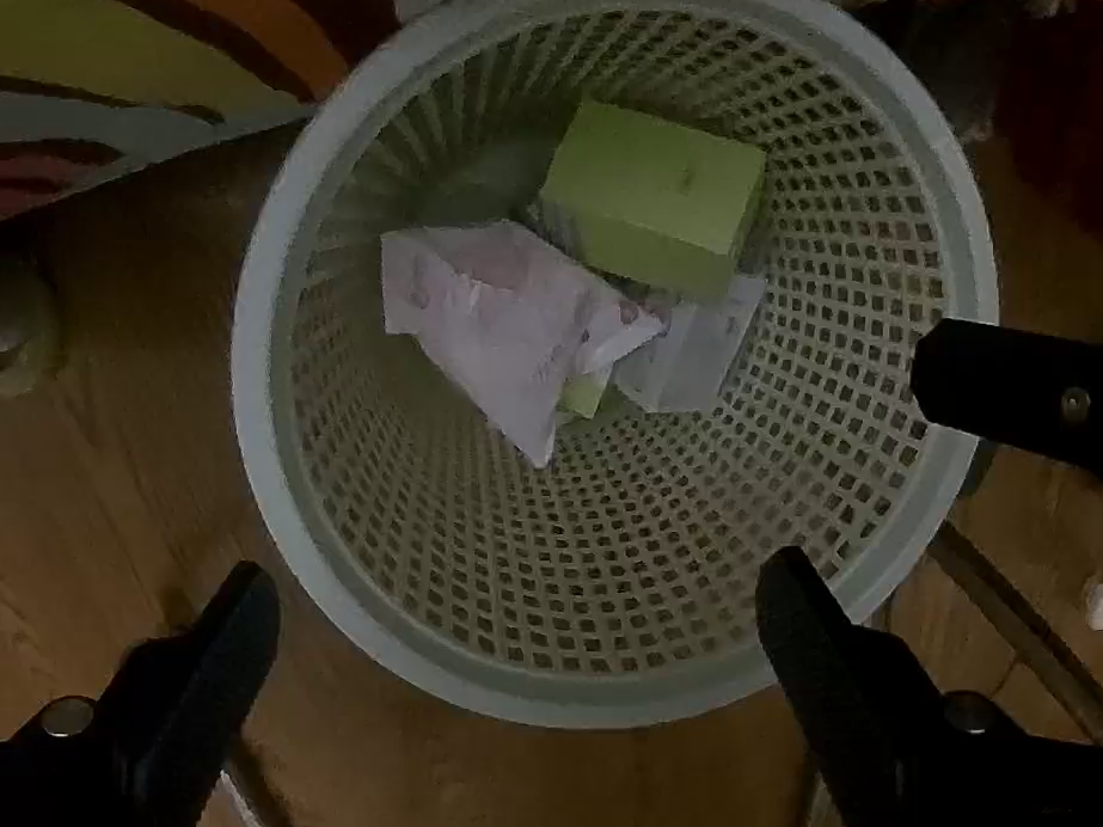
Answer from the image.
Operator: width of the green box at (651, 200)?
Robot: 8.4 cm
Operator: Next, the distance between the basket at (586, 588) and the green box at (651, 200).
Robot: 15.9 cm
